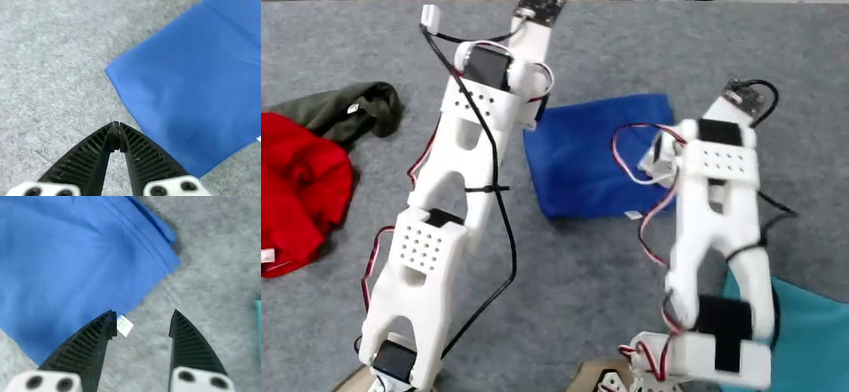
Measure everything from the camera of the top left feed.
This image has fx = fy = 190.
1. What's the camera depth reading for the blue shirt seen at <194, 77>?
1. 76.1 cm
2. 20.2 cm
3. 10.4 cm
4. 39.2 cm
2. 20.2 cm
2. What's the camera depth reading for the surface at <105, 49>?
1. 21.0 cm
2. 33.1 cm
1. 21.0 cm
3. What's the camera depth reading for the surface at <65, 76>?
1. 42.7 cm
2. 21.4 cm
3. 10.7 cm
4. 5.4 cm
2. 21.4 cm
